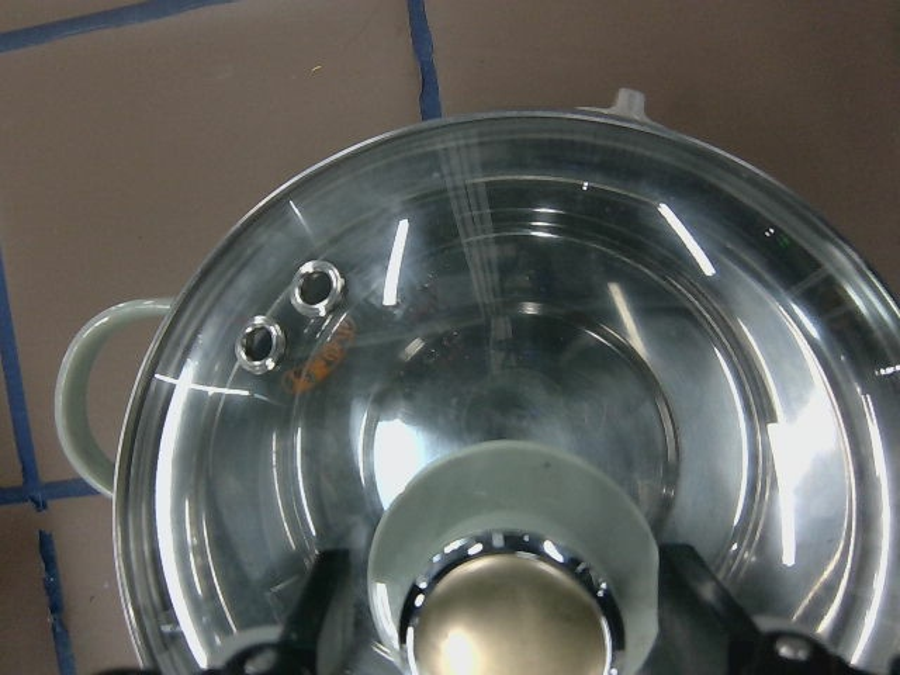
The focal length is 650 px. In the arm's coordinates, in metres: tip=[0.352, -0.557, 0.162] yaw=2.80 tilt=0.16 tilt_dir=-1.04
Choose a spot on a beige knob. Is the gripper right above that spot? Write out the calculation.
Beige knob: at (508, 612)
Spot straight below the gripper: (502, 577)
Offset right in the image ≈ 0.002 m
Offset up in the image ≈ 0.002 m
Image right, in the arm's axes = (cos(yaw), sin(yaw)) = (cos(2.80), sin(2.80)) = (-0.942, 0.335)
Image up, in the arm's axes = (-sin(yaw), cos(yaw)) = (-0.335, -0.942)
Move = offset right × image right + offset up × image up = 0.002 × (-0.942, 0.335) + 0.002 × (-0.335, -0.942) = (-0.003, -0.001) m
New position = tip + move = (0.352, -0.557) + (-0.003, -0.001) = (0.349, -0.558) m
Length of the move = √((-0.003)² + (-0.001)²) = 0.003 m
Lined up (within 0.02 m)? 0.003 < 0.02, so yes
